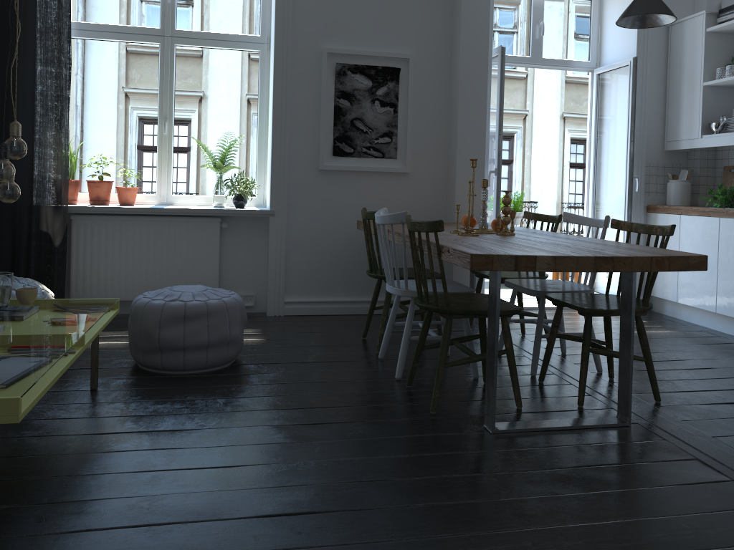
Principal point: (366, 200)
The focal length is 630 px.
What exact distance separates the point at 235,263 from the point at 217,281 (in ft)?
0.64

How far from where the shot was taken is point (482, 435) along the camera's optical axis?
8.07ft

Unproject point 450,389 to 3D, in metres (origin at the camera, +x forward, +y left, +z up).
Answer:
(3.02, -0.40, -0.91)

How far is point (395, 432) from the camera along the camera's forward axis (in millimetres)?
2468

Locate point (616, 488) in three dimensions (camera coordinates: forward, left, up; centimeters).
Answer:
(204, -81, -94)

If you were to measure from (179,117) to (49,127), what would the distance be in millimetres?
1000

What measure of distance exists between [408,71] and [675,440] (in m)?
3.10

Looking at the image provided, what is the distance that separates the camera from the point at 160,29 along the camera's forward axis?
15.9ft

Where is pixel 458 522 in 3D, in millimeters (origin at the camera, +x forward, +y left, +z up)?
(1806, -261, -924)

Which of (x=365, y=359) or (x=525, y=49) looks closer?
(x=365, y=359)

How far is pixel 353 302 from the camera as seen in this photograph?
471 cm

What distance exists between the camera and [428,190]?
4.82 meters

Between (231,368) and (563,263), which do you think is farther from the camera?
(231,368)

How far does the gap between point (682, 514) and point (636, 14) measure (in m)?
3.24

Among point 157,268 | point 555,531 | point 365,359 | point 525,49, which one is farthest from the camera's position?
point 525,49

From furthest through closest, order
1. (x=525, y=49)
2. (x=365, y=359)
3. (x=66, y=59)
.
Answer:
(x=525, y=49)
(x=66, y=59)
(x=365, y=359)

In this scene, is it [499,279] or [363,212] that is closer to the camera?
[499,279]

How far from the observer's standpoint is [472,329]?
4.29 m

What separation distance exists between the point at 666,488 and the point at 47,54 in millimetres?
4151

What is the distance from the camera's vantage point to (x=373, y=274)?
12.2ft

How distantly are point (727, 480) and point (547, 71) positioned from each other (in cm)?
1268

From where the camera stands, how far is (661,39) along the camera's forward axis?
520 centimetres

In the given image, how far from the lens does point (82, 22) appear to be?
4.73m
